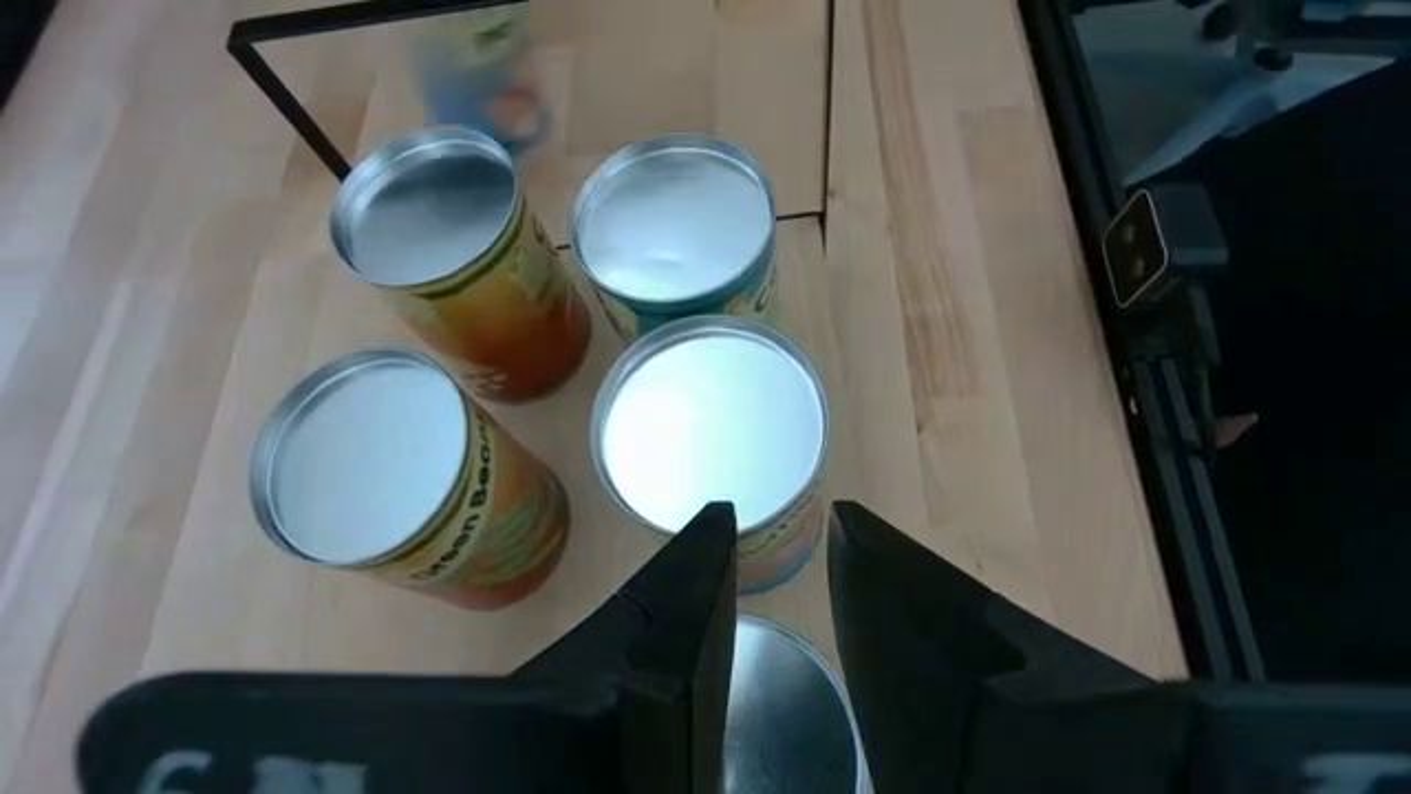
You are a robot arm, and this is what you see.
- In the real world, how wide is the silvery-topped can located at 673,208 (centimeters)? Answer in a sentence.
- Edge to edge, the silvery-topped can located at 673,208 spans 6.5 cm.
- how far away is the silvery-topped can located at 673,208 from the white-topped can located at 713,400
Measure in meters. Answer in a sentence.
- distance from the white-topped can located at 713,400 to the silvery-topped can located at 673,208 is roughly 0.071 m
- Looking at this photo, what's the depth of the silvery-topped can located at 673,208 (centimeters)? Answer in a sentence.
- In camera coordinates, the silvery-topped can located at 673,208 has a depth of 23.7 cm.
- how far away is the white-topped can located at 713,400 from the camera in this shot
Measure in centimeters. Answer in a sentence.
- In camera coordinates, the white-topped can located at 713,400 has a depth of 20.8 cm.
